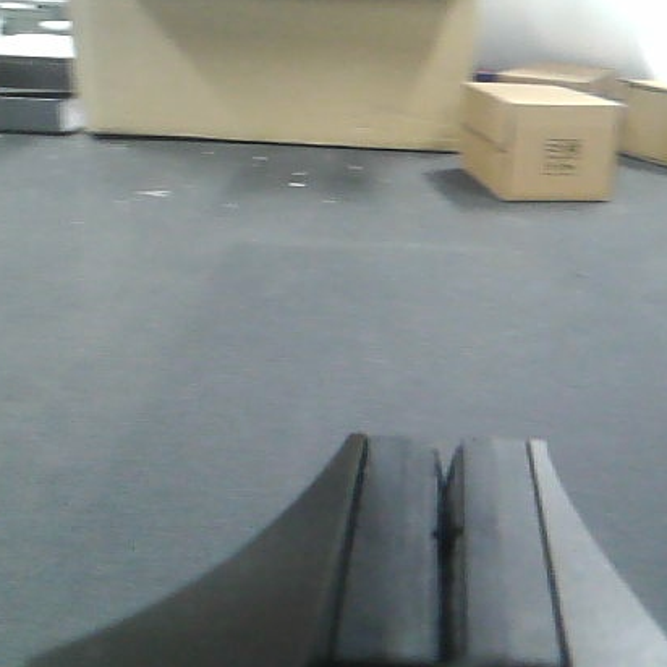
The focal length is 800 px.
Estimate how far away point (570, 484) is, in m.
0.356
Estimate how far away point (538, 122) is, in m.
0.764
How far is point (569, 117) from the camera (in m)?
0.769
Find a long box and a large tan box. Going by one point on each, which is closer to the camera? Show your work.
Long box: pixel (314, 57), depth: about 92.2 cm
Large tan box: pixel (535, 140), depth: about 77.0 cm
Comparison: 77.0 < 92.2
Closer: large tan box
